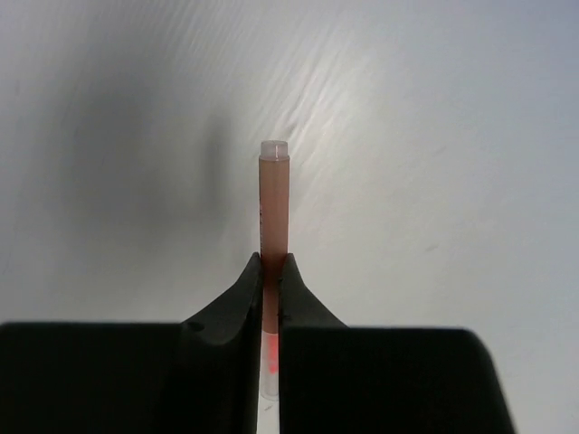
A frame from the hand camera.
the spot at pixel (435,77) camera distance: 21.2 cm.
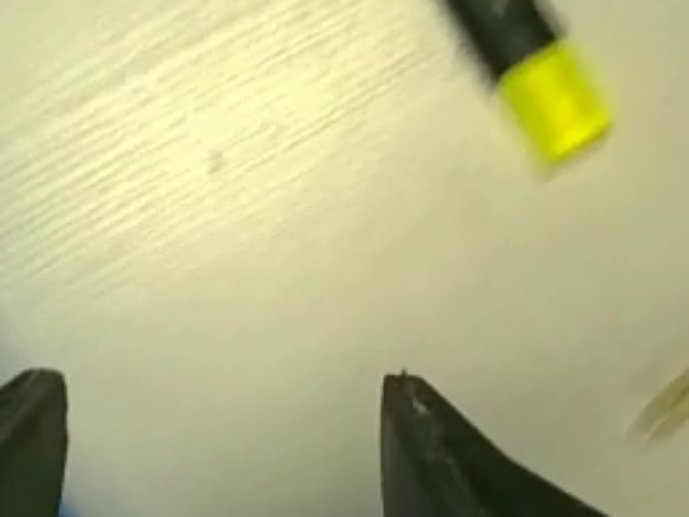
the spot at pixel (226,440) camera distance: 35.6 cm.
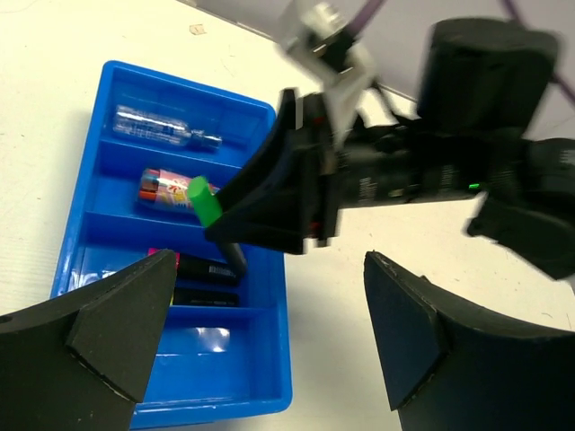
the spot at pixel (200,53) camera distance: 55.2 cm.
